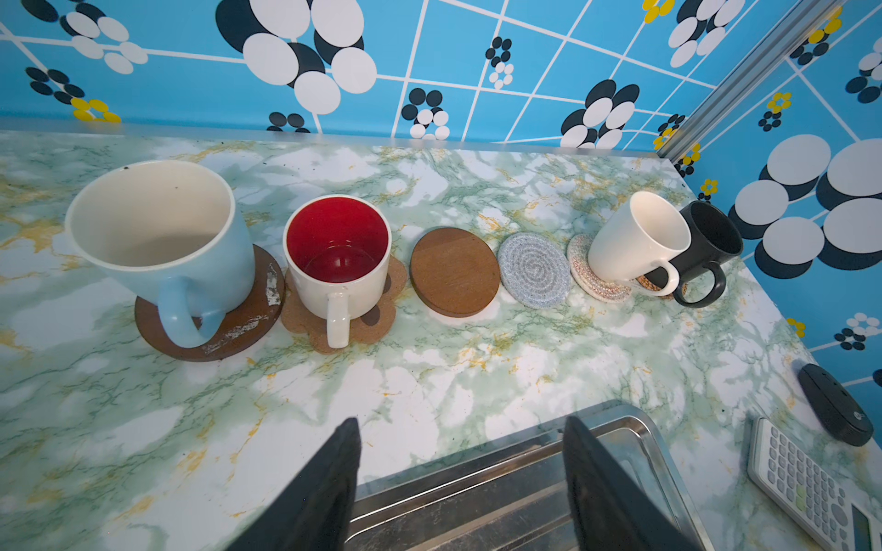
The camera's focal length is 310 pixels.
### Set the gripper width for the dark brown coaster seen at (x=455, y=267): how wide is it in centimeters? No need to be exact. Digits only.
11

